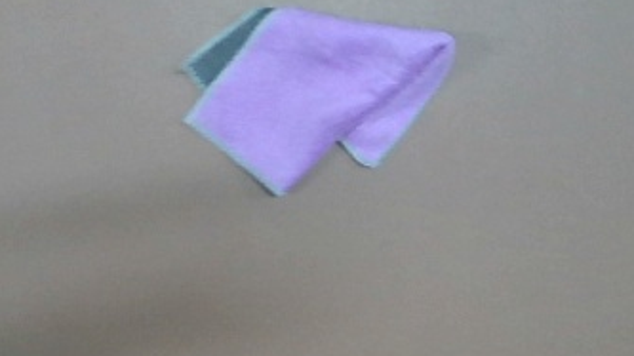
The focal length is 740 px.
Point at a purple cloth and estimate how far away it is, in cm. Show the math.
Location: (317, 80)
Opposite edges: (300, 179), (326, 15)
Apparent span = √((326 − 300)² + (179 − 15)²) = 166 px
Real span ≈ 13.0 cm
Distance = focal length × real span / apparent span = 740 × 13.0 / 166 = 58.0 cm
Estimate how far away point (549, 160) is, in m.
0.606
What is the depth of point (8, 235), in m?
0.586
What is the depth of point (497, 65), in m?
0.593
